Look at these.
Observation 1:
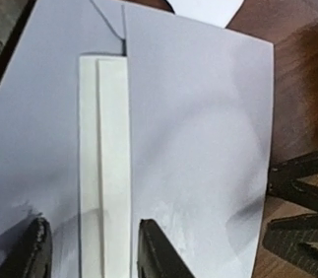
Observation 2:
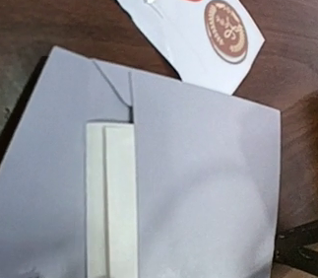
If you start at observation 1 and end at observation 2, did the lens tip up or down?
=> up
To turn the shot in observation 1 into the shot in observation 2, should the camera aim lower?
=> no
